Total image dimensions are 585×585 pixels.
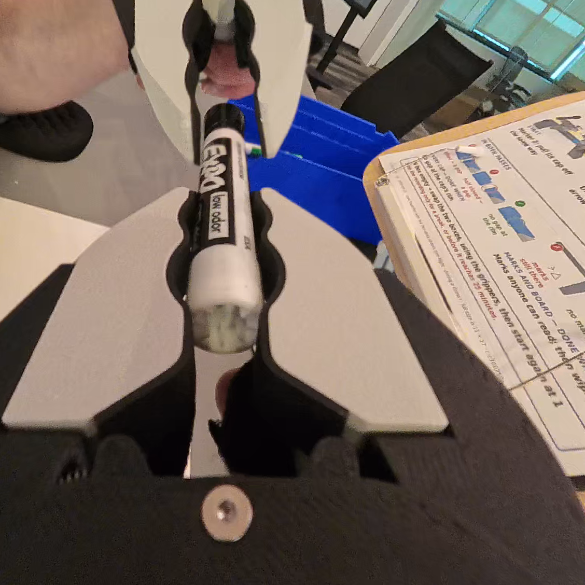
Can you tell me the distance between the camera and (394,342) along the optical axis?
84 mm

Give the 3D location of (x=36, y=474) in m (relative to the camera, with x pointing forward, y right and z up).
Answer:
(0.057, -0.035, -0.024)

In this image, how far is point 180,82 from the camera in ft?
0.501

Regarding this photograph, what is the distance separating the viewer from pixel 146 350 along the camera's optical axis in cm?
7.4

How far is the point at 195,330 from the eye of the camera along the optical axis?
0.090m

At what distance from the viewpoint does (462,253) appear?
32.3cm

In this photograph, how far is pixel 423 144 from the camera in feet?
1.355

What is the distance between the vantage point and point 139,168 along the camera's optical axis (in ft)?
1.587

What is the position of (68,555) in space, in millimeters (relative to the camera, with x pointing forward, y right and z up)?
(48, -25, -28)

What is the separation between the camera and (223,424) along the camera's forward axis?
0.347m

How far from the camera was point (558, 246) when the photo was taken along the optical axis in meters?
0.311
